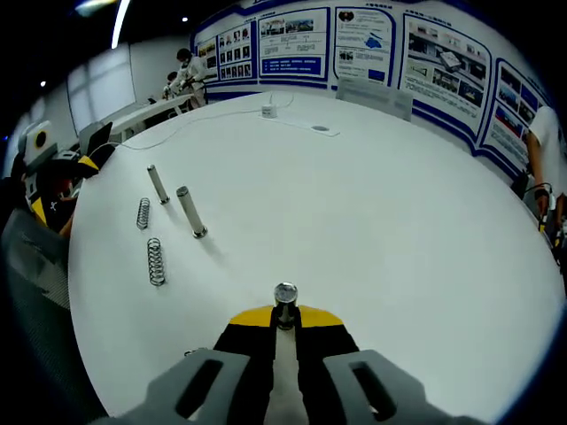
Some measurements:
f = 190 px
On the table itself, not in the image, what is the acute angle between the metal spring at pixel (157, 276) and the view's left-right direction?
58°

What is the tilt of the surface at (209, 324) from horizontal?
0°

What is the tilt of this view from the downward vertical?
46°

